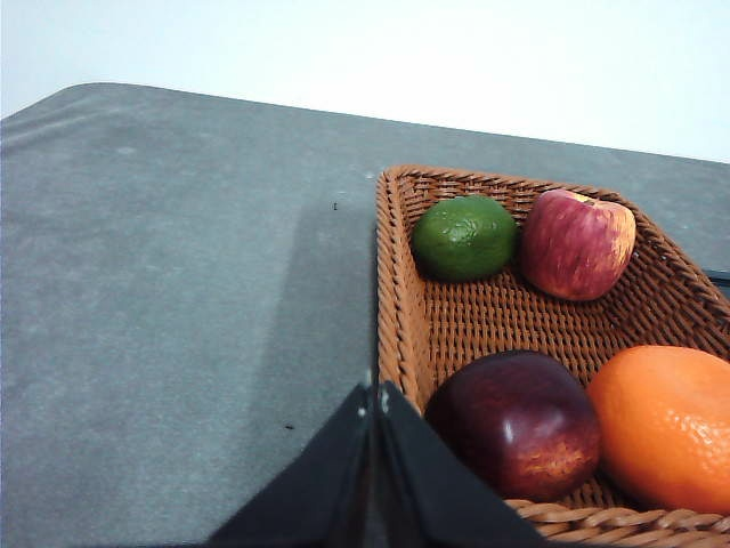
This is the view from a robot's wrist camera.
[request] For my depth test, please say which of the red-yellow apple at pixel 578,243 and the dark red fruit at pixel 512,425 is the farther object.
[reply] The red-yellow apple
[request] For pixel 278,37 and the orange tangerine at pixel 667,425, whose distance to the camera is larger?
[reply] Pixel 278,37
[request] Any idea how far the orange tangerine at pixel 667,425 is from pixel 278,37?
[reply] 24.6 inches
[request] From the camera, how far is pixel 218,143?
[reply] 22.0 inches
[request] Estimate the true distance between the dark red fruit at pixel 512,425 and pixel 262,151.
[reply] 17.7 inches
